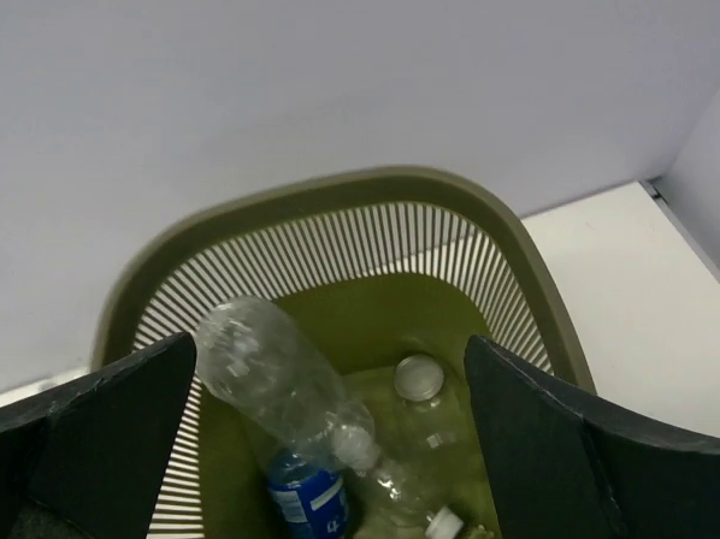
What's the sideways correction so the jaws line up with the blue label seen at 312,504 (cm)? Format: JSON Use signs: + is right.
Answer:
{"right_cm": -2.2}
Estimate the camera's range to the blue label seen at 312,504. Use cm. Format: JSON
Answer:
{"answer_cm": 39.2}
